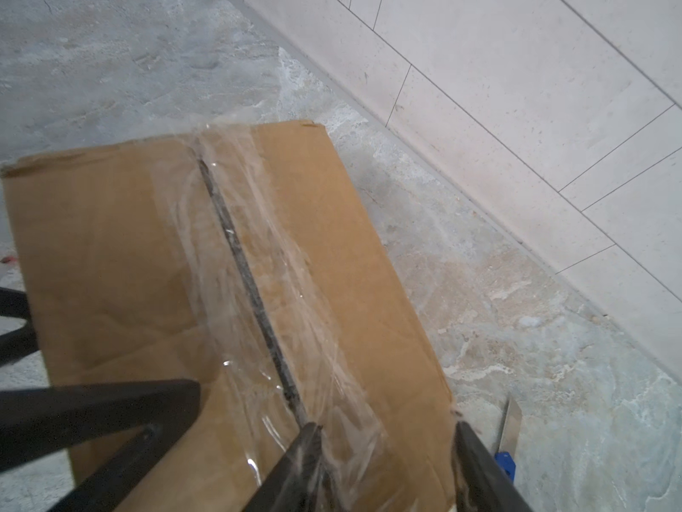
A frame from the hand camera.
- Sideways, where's the knife at (510, 421) compared to the fingertips (metres)? A rough figure will do. Format: JSON Count right as positive.
- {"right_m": 0.14}
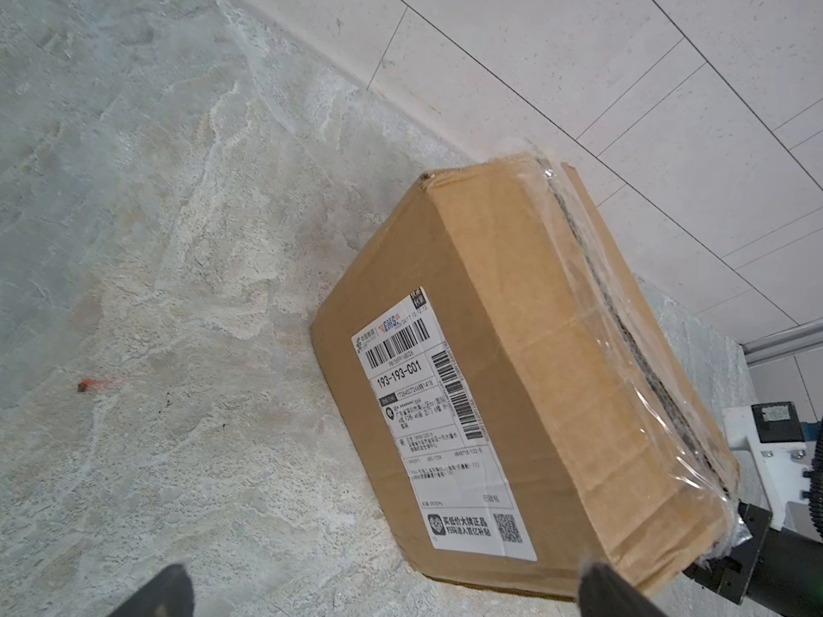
- Sideways, where's the box at (514, 375) compared to the fingertips (metres)? A rough figure will do. Format: JSON Count right as positive.
- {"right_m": 0.05}
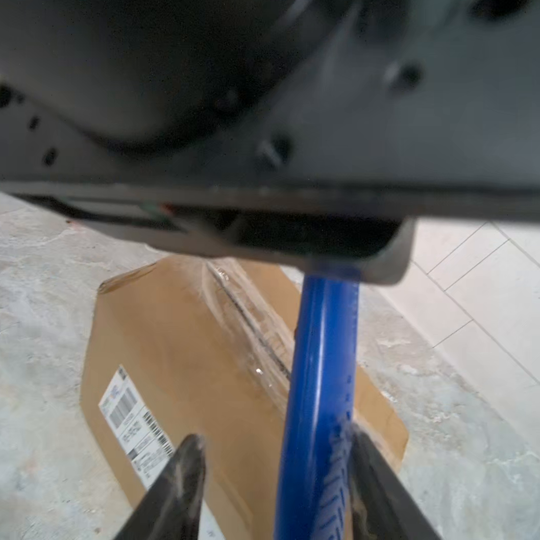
- Sideways, where's the white label at (137, 420) compared to the fingertips (metres)? A rough figure will do. Format: JSON Positive means right.
- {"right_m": -0.08}
